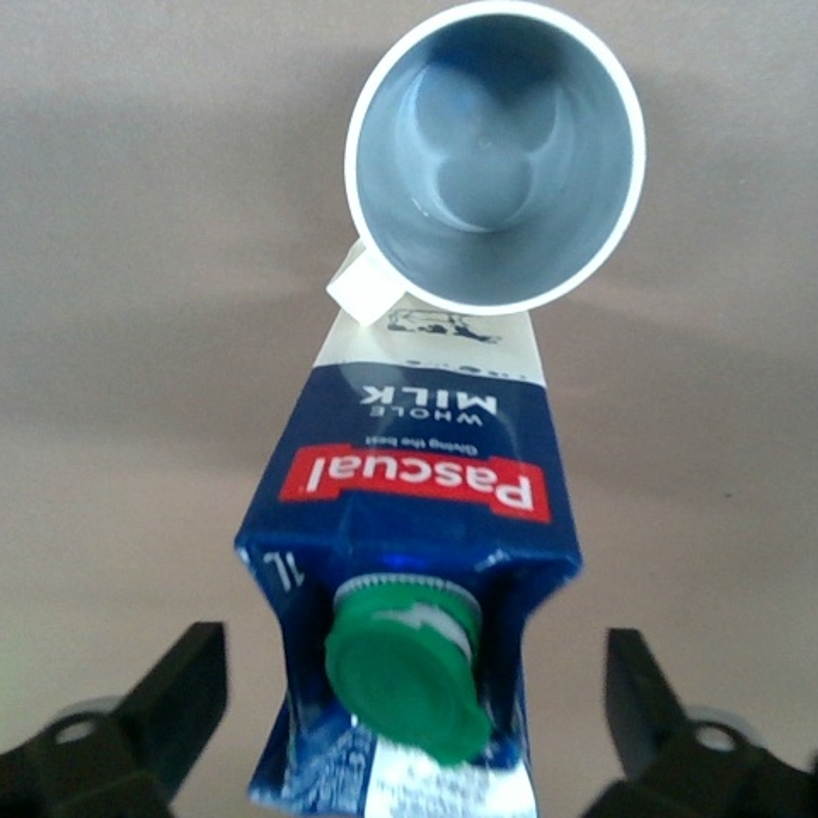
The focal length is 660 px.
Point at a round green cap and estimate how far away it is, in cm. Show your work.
Pixel: (403, 643)
Opposite edges: (396, 575), (412, 746)
Size in the image = sqrt((412 - 396)^2 + (746 - 575)^2) = 172 px
Actual size ≈ 3.4 cm
Depth = focal length * actual size / size in the image = 660 * 3.4 / 172 = 13.0 cm
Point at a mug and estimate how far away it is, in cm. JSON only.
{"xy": [496, 154], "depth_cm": 26.4}
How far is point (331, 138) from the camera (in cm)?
26.6
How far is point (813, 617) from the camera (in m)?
0.383
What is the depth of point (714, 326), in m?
0.301
